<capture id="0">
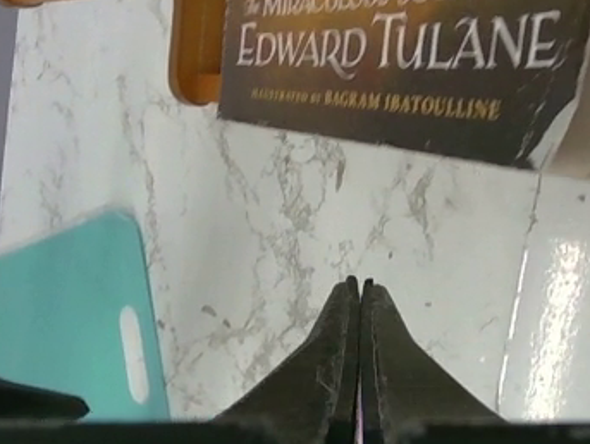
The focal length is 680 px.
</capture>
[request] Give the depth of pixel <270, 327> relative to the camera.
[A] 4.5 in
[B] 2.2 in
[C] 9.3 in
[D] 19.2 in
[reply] [D]
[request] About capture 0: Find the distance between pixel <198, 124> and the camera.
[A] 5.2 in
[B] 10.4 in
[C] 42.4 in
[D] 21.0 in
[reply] [D]
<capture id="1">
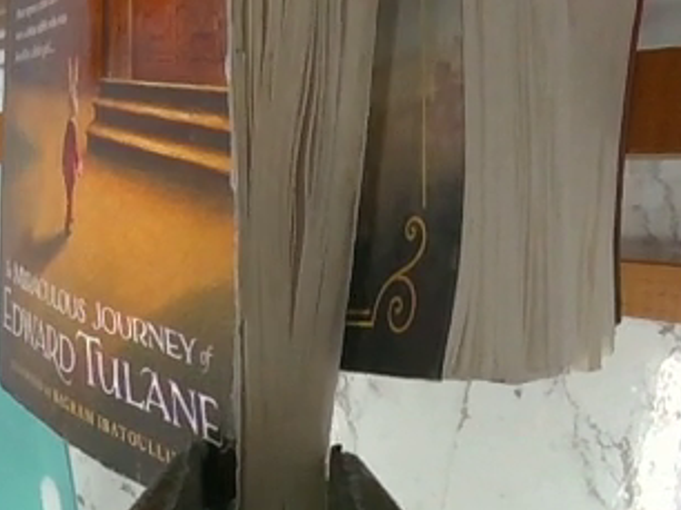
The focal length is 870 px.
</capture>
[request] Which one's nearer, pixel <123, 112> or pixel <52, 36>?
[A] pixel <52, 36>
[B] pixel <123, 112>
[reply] [B]
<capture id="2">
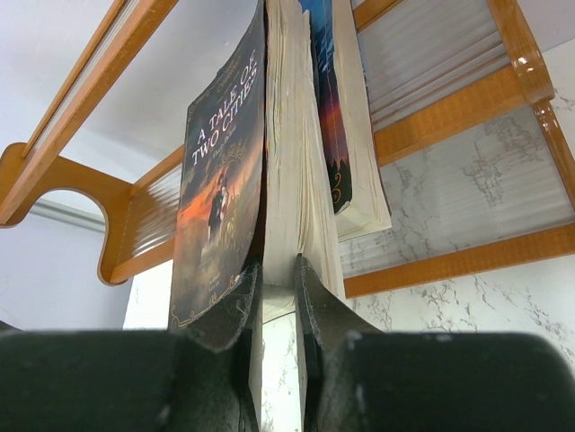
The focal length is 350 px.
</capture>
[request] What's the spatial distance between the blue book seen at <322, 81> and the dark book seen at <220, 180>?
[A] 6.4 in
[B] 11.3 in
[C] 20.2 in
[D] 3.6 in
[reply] [D]
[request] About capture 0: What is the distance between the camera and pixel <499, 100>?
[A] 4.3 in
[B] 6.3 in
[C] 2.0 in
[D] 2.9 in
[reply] [A]
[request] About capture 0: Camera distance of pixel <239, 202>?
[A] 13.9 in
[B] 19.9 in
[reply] [B]
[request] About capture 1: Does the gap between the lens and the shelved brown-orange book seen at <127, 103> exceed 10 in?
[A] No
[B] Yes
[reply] [A]
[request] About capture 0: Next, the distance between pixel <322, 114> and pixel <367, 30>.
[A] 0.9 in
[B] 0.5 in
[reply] [A]
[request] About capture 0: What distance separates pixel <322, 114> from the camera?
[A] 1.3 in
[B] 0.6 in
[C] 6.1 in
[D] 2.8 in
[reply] [C]
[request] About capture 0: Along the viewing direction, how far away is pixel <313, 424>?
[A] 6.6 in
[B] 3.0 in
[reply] [B]
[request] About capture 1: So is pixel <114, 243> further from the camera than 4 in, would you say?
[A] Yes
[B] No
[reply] [A]
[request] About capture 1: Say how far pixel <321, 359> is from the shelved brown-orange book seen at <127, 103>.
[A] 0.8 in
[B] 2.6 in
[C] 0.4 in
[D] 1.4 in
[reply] [B]
